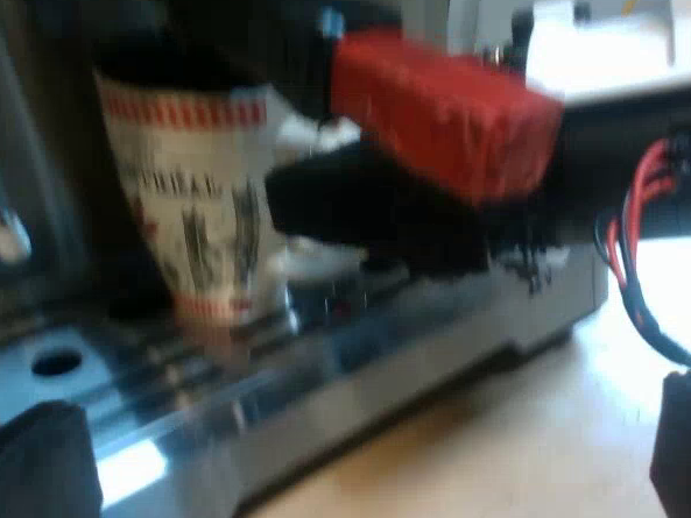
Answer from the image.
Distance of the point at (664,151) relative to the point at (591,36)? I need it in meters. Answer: ~0.04 meters
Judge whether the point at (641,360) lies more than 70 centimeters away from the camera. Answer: no
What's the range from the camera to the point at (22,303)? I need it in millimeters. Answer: ~308 millimeters
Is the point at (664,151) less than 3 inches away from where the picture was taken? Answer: no
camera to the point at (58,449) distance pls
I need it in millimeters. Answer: ~107 millimeters
